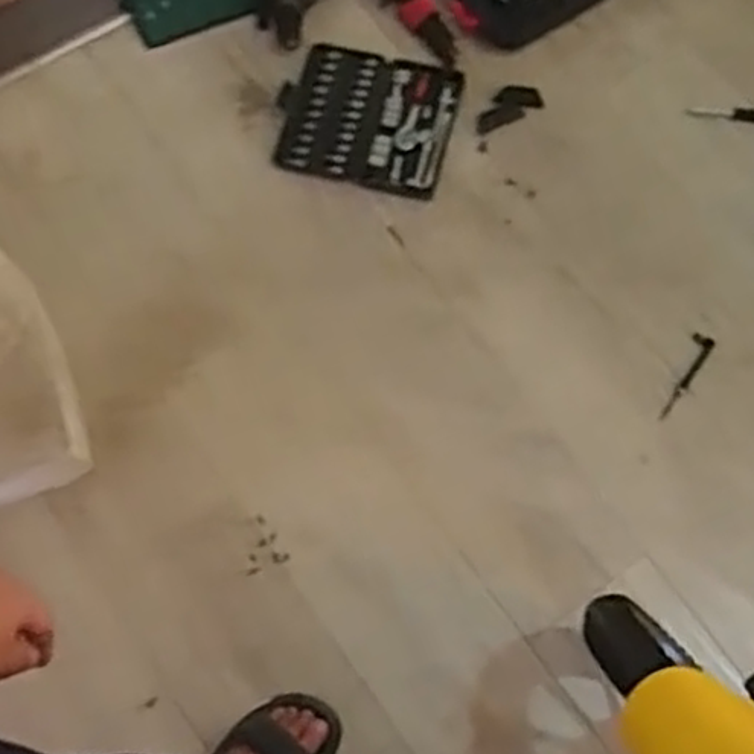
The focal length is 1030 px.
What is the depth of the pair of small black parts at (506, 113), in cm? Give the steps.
Endpoints: (476, 127), (541, 94)
True size: about 11.2 cm
Size in pixels = sqrt((541 - 476)^2 + (127 - 94)^2) = 73 px
Distance = focal length * true size / size in pixels = 1030 * 11.2 / 73 = 158.0 cm
